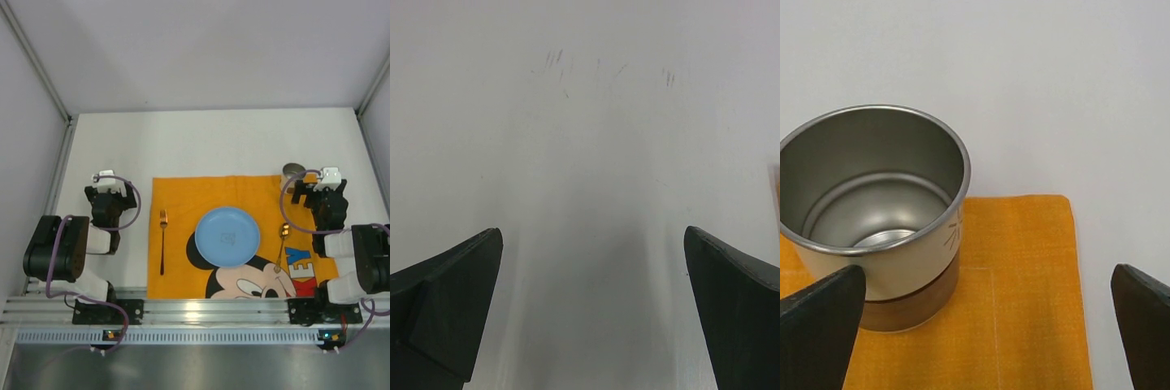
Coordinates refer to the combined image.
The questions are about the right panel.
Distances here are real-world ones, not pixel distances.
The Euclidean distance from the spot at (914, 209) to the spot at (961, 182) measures 4 cm.
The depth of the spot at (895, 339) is 21 cm.
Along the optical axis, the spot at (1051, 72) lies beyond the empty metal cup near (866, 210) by 12 cm.
